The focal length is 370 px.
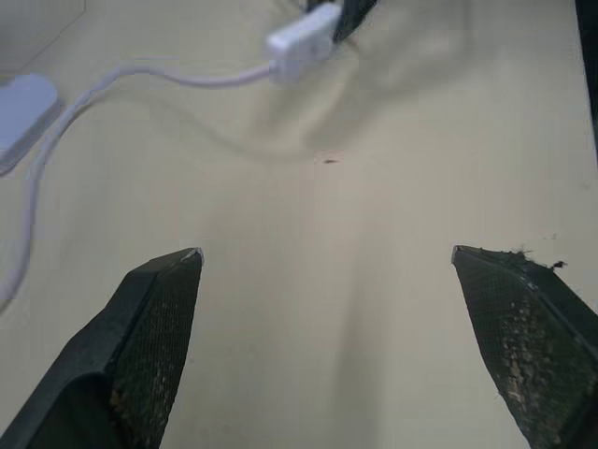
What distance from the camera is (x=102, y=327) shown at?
63mm

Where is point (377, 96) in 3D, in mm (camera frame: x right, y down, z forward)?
(54, -90, 255)

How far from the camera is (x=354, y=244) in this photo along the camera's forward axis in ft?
0.651

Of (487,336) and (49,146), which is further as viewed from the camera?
(49,146)

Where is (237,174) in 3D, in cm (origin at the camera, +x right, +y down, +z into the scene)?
(-3.7, -3.1, 22.0)

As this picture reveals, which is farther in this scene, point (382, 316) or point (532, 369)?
point (382, 316)

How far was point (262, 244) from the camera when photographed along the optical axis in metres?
0.198

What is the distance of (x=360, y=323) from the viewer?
179 mm

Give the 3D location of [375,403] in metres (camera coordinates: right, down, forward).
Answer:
(0.033, 0.078, 0.161)

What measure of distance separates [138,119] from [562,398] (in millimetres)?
252

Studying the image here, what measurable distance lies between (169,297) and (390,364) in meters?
0.124

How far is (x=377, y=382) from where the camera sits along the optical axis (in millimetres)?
165

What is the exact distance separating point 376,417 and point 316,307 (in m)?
0.055

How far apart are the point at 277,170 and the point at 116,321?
167 mm

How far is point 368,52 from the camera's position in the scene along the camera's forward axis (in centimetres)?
27.8

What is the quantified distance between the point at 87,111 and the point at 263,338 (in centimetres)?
19.4

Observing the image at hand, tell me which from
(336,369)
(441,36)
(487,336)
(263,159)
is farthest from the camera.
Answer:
(441,36)

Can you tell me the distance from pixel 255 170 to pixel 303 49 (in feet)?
0.240

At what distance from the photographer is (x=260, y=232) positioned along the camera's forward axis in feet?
0.662

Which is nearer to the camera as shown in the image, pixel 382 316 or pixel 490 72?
pixel 382 316

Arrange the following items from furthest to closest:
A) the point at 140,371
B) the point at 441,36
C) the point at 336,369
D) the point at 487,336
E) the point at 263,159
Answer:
the point at 441,36 > the point at 263,159 > the point at 336,369 > the point at 487,336 > the point at 140,371

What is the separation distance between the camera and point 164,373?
0.242 feet

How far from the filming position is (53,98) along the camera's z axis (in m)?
0.252
